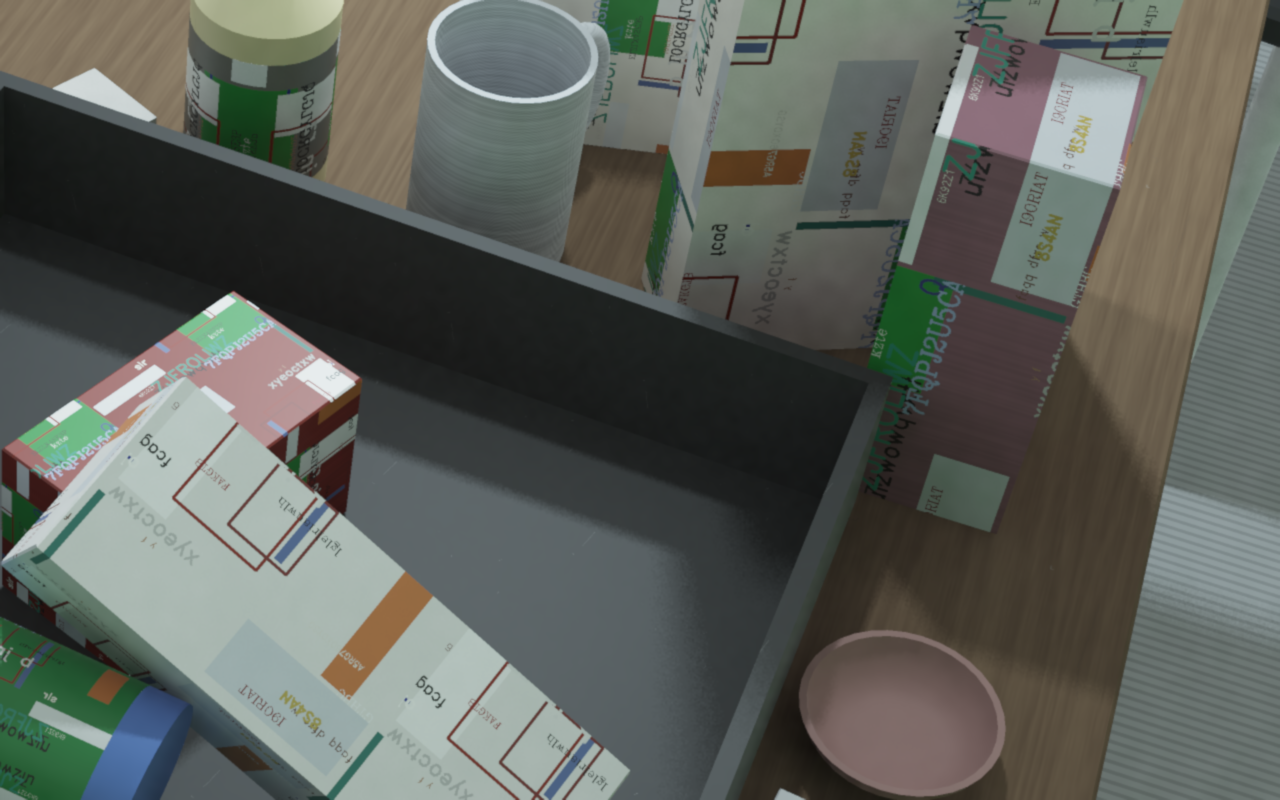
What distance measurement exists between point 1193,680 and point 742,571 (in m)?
1.055

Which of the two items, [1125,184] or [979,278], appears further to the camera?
[1125,184]

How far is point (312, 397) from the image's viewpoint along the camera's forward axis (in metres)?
1.097

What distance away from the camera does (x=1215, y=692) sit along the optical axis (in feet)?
7.038

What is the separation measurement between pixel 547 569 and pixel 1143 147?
1.419ft

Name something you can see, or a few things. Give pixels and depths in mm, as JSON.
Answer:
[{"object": "mug", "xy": [501, 140], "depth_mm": 1212}, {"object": "box", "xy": [289, 626], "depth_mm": 940}]

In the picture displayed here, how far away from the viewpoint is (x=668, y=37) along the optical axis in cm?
130.8

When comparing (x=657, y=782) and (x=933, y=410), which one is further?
(x=933, y=410)

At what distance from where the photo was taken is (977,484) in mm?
1198

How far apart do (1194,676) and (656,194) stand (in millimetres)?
962

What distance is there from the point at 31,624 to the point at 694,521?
274 mm

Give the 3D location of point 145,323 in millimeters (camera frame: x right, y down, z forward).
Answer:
(-211, -33, 1221)

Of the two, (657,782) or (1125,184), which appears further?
(1125,184)

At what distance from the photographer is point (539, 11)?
1.249 meters

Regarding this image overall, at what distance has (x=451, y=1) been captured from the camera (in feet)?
4.645

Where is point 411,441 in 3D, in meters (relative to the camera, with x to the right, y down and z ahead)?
(-0.095, 0.017, 1.197)

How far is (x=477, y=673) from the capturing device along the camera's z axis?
37.84 inches

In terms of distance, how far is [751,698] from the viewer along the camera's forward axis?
1033mm
